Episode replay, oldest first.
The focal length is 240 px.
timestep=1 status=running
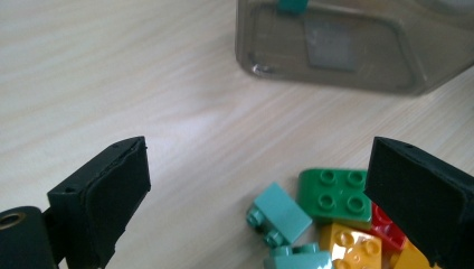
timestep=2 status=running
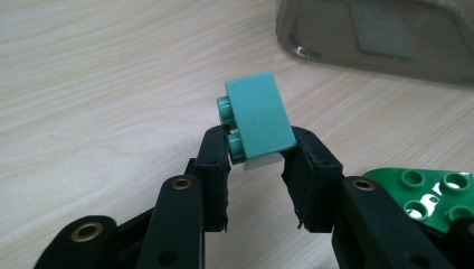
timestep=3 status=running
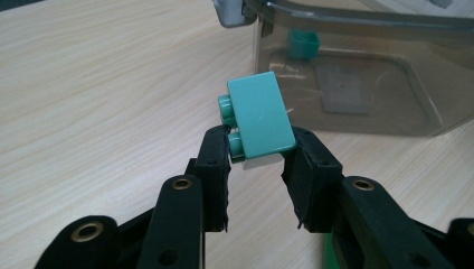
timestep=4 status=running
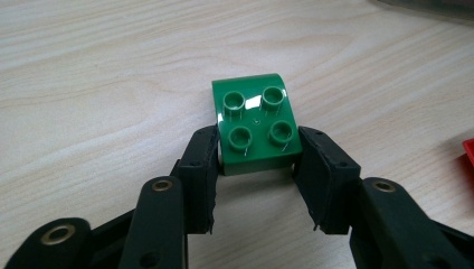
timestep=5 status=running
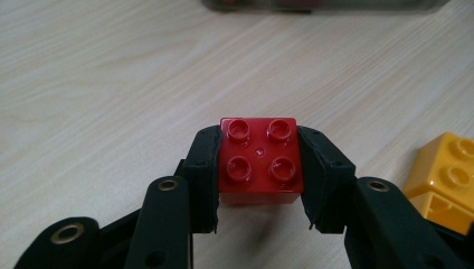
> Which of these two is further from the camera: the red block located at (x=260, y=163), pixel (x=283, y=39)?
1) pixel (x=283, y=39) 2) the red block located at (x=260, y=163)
1)
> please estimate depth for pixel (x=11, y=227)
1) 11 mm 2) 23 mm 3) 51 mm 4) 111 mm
4)
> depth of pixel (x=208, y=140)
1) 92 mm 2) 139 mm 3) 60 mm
1)
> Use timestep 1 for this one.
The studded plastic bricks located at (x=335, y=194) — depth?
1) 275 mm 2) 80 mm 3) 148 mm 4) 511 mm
3)
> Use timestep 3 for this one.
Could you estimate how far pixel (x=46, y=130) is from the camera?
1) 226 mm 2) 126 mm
1)
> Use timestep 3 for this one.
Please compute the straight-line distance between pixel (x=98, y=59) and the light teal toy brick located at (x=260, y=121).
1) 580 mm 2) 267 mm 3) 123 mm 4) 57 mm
2)
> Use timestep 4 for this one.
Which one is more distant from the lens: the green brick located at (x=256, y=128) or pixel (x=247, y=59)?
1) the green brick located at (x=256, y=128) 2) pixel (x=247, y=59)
2)
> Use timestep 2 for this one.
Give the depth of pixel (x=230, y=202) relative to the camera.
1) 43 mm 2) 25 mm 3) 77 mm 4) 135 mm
4)
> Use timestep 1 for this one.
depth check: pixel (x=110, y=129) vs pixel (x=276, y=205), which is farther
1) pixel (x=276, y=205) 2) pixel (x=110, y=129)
2)
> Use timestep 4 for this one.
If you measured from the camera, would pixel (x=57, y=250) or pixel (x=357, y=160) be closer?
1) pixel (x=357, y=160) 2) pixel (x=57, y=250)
2)
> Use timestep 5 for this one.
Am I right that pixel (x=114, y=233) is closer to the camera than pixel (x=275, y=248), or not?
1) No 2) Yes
2)
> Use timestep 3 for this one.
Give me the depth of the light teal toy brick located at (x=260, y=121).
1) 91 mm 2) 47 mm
1)
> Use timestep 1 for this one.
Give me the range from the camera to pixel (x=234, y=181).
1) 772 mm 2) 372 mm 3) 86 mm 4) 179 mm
4)
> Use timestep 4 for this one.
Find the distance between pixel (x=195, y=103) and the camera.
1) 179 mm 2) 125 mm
2)
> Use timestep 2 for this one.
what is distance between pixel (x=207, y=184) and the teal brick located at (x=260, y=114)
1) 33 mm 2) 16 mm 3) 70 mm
1)
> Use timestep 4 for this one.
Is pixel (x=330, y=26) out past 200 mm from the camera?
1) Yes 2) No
2)
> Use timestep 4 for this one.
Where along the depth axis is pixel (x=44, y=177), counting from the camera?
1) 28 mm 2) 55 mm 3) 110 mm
3)
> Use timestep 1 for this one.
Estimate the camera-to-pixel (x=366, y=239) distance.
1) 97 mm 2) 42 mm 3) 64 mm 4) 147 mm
4)
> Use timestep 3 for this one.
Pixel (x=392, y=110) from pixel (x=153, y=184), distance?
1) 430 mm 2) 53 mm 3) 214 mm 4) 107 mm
3)
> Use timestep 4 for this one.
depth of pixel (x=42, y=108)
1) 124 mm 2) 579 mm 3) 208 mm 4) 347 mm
1)
